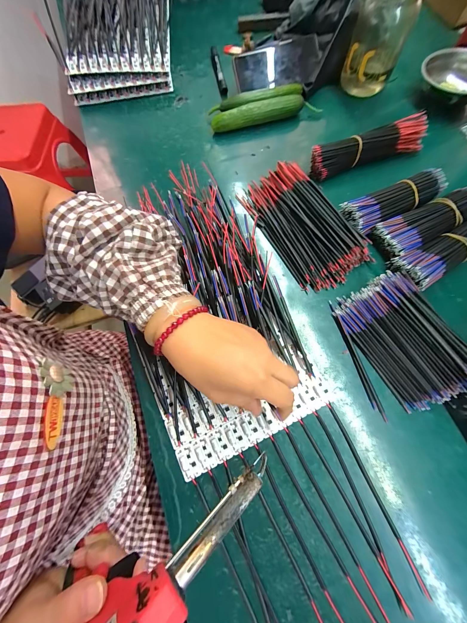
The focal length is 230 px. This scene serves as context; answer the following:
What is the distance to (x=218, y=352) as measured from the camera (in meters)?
0.19

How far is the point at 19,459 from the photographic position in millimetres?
161

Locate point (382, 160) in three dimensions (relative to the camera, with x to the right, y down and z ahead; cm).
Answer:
(25.4, -25.8, 39.7)

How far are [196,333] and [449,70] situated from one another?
67.1 cm

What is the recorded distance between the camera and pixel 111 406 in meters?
0.32

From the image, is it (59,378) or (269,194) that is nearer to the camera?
(59,378)

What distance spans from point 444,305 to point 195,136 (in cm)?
50.1

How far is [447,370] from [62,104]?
1554 mm

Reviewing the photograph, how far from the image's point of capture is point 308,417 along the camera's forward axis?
0.28 meters

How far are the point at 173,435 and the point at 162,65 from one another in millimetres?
633

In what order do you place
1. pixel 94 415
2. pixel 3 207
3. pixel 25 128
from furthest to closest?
pixel 25 128
pixel 94 415
pixel 3 207

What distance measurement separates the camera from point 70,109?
40.02 inches

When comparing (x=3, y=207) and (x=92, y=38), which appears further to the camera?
(x=92, y=38)

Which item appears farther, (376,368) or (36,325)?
(376,368)

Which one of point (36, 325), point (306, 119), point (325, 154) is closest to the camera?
point (36, 325)

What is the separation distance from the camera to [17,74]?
35.78 inches

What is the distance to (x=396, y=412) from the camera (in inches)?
10.94

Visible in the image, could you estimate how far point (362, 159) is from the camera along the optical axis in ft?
1.25

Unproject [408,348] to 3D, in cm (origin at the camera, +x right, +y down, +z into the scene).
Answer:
(21.0, 4.4, 28.1)

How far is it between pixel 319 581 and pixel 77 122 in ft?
5.29

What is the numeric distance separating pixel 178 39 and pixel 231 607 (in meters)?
0.95

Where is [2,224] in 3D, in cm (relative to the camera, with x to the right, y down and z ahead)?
(-18.6, -7.0, 18.7)

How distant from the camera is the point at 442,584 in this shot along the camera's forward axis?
0.742 feet
